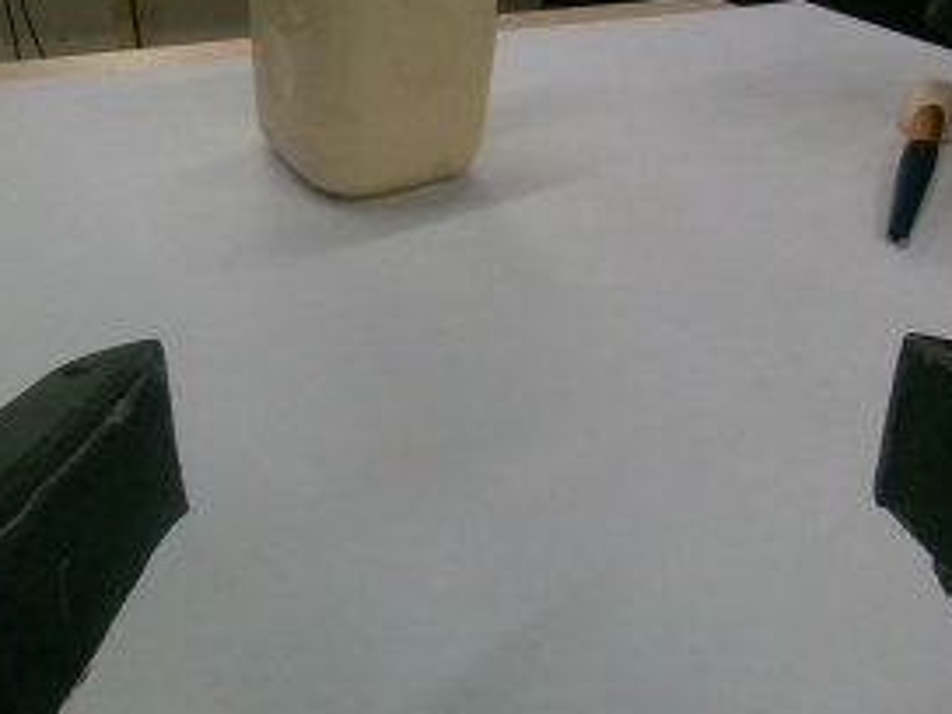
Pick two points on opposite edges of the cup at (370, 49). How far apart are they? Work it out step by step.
Actual size ≈ 9.6 cm
Edges: (253, 49), (491, 49)
Size in the image = 491 − 253 = 238 px
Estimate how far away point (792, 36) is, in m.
0.59
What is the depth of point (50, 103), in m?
0.37
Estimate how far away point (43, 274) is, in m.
0.25
